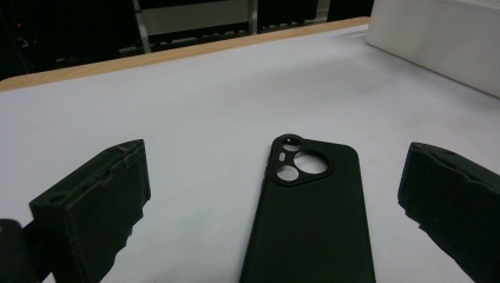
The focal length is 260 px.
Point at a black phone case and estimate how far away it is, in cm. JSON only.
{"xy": [309, 217], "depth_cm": 17.6}
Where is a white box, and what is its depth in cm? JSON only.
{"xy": [438, 40], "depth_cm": 35.6}
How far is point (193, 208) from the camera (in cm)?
19.2
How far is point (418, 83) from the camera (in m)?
0.351
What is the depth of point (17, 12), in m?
1.453
